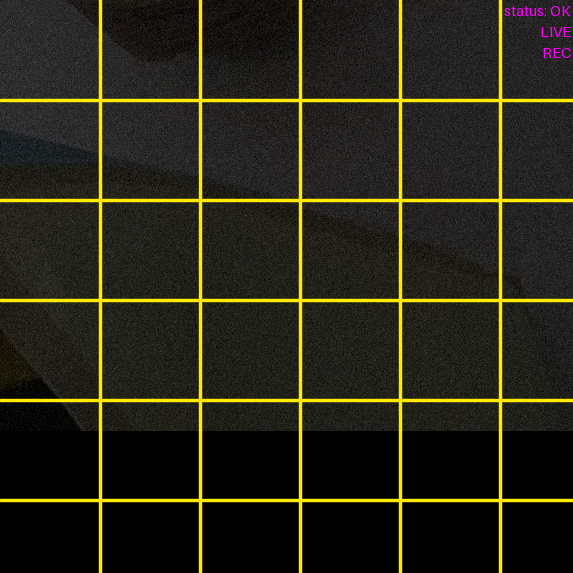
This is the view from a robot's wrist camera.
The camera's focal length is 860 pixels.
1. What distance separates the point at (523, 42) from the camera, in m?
0.378 metres
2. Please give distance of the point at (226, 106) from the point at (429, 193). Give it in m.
0.115 metres
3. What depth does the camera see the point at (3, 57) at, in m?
0.506 metres
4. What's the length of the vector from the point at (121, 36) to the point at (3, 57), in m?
0.156 metres
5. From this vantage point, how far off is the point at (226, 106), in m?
0.429 metres
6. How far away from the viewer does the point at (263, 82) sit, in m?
0.425 metres
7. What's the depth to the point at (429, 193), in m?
0.374 metres
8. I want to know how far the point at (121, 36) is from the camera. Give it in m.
0.384 metres
